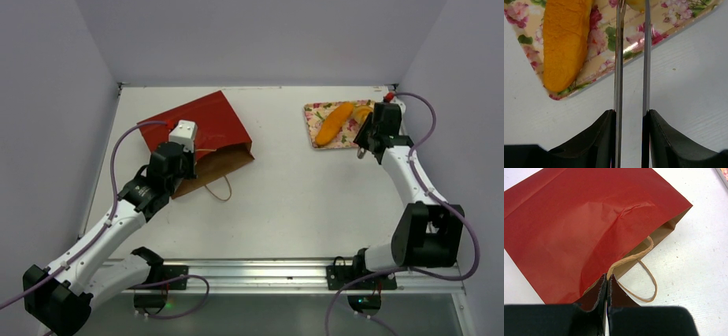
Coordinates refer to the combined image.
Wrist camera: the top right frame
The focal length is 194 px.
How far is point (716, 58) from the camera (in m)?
0.27
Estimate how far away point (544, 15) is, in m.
0.26
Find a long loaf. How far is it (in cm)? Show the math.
Pixel: (566, 21)
Opposite edges: (543, 22), (589, 29)
Size in pixels = √((589 - 543)² + (29 - 22)²) = 47 px
Actual size ≈ 6.3 cm
Distance = focal length · actual size / size in pixels = 194 · 6.3 / 47 = 26.0 cm
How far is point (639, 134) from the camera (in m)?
0.29
